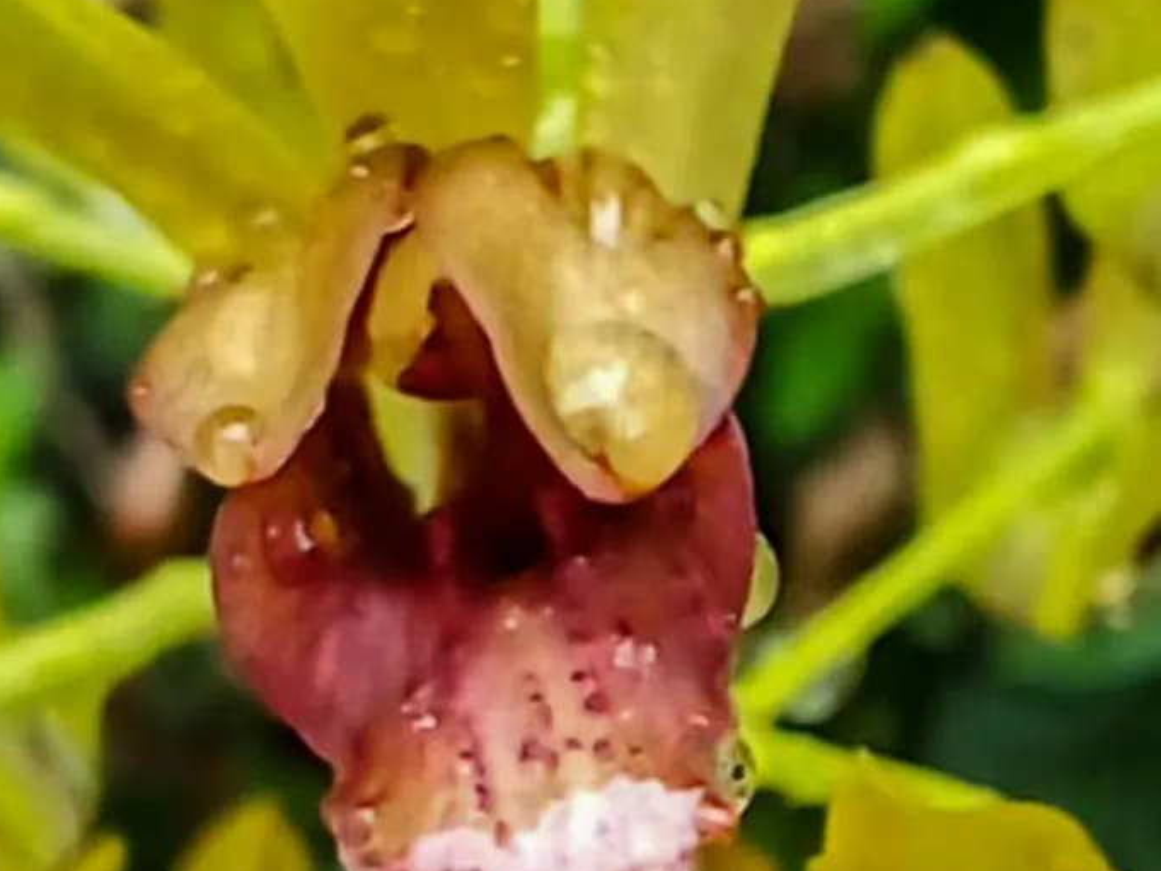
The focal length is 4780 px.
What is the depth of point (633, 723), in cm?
7.7
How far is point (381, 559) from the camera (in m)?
0.080
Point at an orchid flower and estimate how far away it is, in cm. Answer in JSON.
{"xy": [532, 273], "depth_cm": 7.9}
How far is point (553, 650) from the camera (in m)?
0.077
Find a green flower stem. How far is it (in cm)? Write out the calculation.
Pixel: (938, 553)
Opposite edges: (742, 709), (1143, 387)
Size in pixels = √((1143 - 742)² + (709 - 387)²) = 514 px
True size ≈ 1.0 cm
Depth = focal length · true size / size in pixels = 4780 · 1.0 / 514 = 9.3 cm
